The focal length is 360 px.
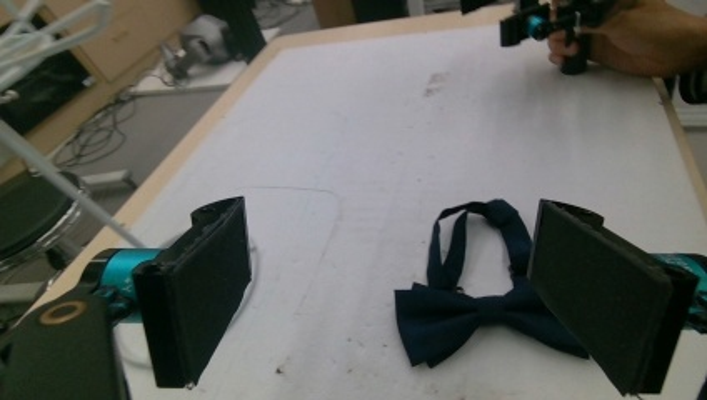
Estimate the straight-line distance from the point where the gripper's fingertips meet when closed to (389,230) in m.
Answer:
0.192

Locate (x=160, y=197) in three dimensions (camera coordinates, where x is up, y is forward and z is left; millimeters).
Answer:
(3, 420, 225)

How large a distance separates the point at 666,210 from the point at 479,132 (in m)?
0.160

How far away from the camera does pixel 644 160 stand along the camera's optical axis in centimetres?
28.5

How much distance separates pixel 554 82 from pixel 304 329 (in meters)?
0.349

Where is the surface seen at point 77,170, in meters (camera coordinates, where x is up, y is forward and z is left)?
(0.157, 1.930, 1.486)

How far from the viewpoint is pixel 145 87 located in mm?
2397

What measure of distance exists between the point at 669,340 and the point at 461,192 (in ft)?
0.833

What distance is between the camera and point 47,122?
2.166 meters

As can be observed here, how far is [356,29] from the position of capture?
642 mm

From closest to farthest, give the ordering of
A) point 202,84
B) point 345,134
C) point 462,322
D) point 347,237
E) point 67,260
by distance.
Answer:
point 462,322 < point 347,237 < point 345,134 < point 67,260 < point 202,84

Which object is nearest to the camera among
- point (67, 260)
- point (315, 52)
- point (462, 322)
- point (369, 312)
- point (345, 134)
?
point (462, 322)

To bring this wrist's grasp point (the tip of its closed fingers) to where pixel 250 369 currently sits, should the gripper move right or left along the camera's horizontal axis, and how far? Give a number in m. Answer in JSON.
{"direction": "left", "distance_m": 0.082}

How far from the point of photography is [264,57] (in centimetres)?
66.8

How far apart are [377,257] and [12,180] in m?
2.344

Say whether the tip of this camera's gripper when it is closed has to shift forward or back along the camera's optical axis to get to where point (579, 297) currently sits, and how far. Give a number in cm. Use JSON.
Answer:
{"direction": "back", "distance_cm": 3.4}

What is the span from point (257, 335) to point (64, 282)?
272 mm

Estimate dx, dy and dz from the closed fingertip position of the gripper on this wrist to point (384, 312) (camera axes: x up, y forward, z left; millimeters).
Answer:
(-72, 143, -12)

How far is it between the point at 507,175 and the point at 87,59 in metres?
2.884

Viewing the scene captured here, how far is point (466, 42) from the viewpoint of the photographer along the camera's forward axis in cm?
48.2

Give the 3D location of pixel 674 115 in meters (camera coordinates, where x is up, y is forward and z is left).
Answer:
(0.072, 0.308, -0.275)

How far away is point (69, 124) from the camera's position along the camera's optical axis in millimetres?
2264

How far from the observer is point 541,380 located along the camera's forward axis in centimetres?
20.4

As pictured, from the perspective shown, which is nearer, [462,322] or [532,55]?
[462,322]

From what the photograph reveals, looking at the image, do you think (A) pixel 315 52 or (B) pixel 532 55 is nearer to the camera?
(B) pixel 532 55

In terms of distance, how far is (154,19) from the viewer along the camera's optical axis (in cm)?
267.2

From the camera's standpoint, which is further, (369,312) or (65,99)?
(65,99)
